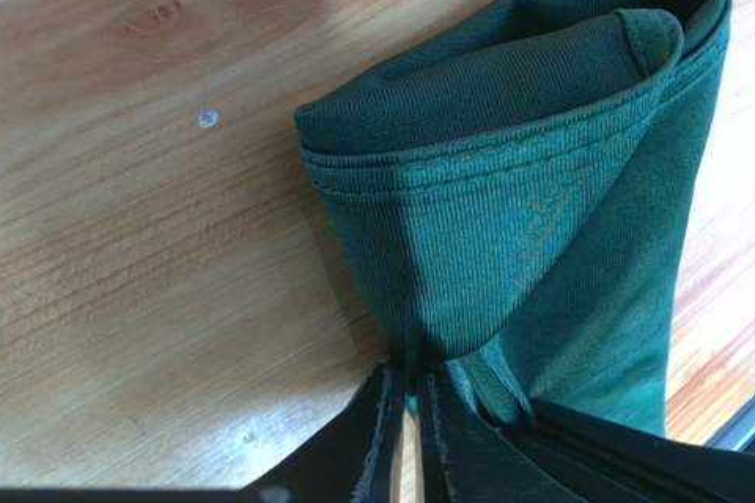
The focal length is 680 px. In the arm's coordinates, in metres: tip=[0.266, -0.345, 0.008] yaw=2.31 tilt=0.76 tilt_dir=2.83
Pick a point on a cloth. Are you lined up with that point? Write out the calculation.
Cloth: at (502, 151)
Spot straight below the gripper: (394, 357)
Error right in the image ≈ -0.002 m
Error up in the image ≈ 0.056 m
Image right, in the arm's axes = (cos(yaw), sin(yaw)) = (cos(2.31), sin(2.31)) = (-0.674, 0.739)
Image up, in the arm's axes = (-sin(yaw), cos(yaw)) = (-0.739, -0.674)
Move = error right × image right + error up × image up = -0.002 × (-0.674, 0.739) + 0.056 × (-0.739, -0.674) = (-0.040, -0.039) m
Goal = tip + move = (0.266, -0.345) + (-0.040, -0.039) = (0.226, -0.384) m
Distance to move = √((-0.040)² + (-0.039)²) = 0.056 m
Lined up (within 0.02 m)? 0.056 ≥ 0.02, so no
